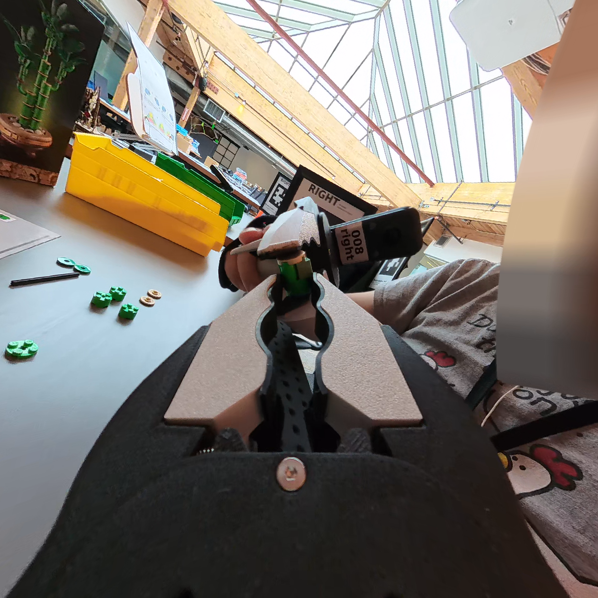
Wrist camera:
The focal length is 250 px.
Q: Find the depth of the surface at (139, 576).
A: 0.039 m
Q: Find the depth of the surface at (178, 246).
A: 0.556 m
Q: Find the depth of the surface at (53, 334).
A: 0.208 m
